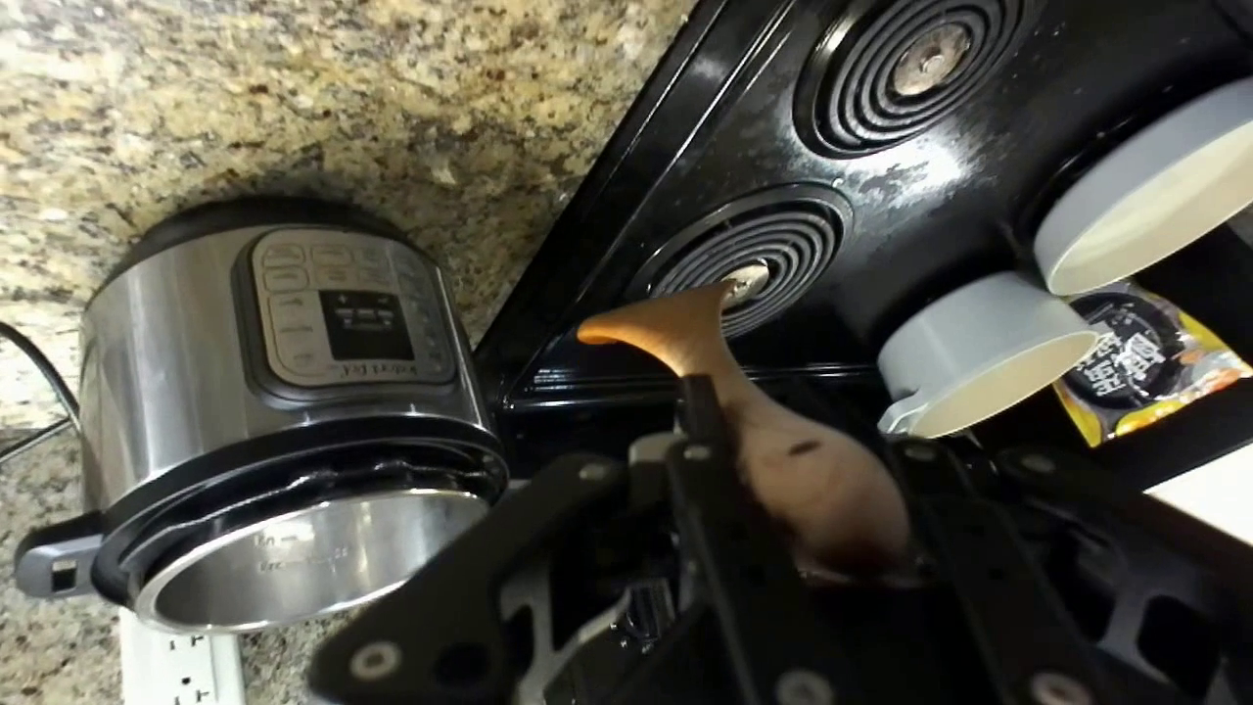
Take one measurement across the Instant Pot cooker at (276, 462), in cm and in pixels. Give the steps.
True span ≈ 28.5 cm
Edge pixels: (229, 632), (349, 208)
Apparent span = √((349 − 229)² + (632 − 208)²) = 441 px
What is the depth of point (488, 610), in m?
0.09
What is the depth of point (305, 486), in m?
0.36
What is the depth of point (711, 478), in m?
0.12
